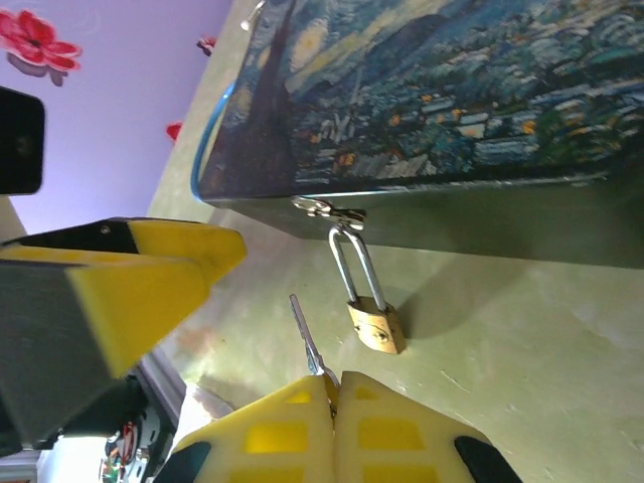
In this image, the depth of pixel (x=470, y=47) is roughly 5 inches.
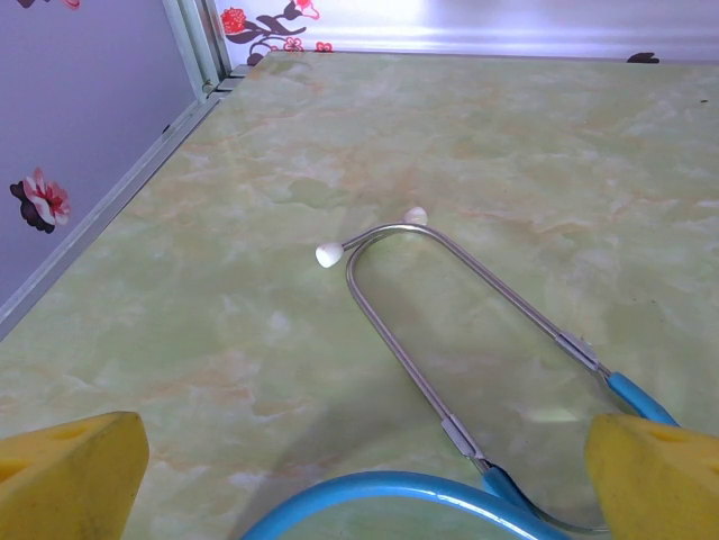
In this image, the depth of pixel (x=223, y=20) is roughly 17 inches.
